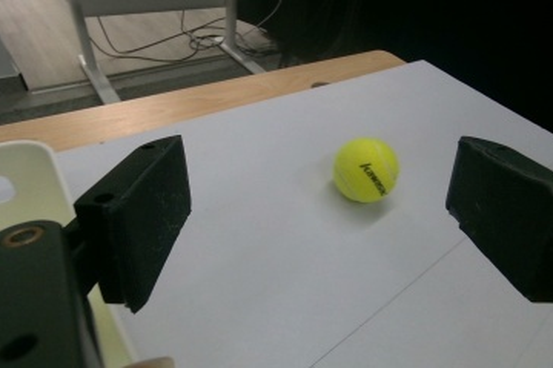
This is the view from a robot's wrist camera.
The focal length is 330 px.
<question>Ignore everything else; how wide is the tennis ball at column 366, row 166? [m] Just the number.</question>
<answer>0.062</answer>
